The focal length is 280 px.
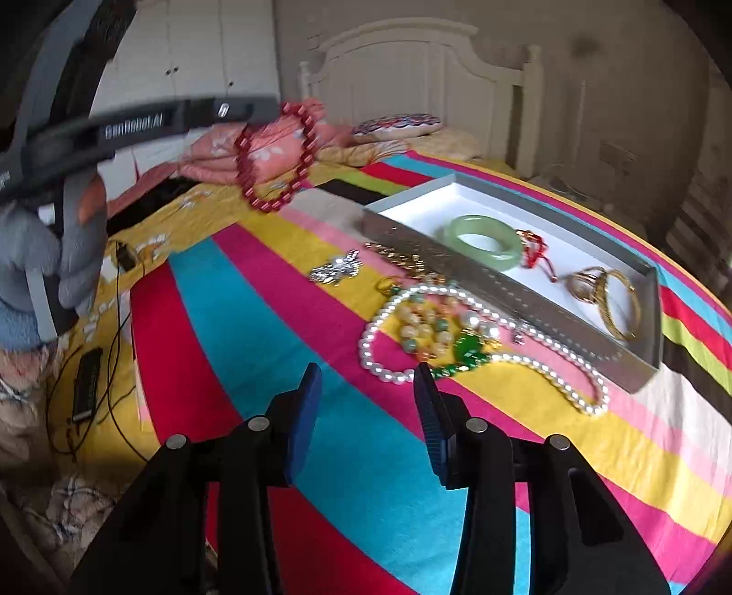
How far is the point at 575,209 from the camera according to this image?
346 millimetres

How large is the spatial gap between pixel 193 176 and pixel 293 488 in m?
1.450

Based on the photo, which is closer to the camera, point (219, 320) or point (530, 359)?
point (530, 359)

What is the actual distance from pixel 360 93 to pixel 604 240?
1.541 m

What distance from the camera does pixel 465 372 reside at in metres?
0.168

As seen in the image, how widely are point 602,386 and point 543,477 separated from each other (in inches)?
5.88

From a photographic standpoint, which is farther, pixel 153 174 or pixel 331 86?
pixel 331 86

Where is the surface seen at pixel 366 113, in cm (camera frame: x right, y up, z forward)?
(-1.1, 105.8, 132.8)

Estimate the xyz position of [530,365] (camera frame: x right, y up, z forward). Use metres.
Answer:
(0.109, -0.042, 0.164)

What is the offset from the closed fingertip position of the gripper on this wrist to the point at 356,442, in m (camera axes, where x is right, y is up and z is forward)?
(-0.008, -0.040, 0.012)

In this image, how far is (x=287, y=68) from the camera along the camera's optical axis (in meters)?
1.546

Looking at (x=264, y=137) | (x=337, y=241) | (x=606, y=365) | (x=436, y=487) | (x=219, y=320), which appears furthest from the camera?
(x=264, y=137)

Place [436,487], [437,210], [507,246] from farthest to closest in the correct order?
1. [437,210]
2. [507,246]
3. [436,487]

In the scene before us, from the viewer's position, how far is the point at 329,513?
11.2 cm

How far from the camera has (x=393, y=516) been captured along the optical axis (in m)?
0.110

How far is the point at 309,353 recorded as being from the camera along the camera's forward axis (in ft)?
0.615

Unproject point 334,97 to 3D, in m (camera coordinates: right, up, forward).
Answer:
(-0.211, 1.273, 1.410)

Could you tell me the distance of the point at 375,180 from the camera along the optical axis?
0.416m

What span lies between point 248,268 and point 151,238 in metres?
0.800

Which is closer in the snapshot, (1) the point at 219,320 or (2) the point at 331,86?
(1) the point at 219,320

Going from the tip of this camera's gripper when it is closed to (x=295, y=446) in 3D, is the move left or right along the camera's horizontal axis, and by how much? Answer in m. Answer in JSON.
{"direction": "left", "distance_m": 0.022}

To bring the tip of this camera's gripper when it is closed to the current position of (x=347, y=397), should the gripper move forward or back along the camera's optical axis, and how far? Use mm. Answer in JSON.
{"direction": "forward", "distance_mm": 33}

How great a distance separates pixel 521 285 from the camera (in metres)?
0.175

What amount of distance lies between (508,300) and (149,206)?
1.312 metres

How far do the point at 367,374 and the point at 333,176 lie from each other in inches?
35.75

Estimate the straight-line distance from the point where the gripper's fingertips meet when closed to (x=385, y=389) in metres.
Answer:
0.040

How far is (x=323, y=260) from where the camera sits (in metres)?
0.264
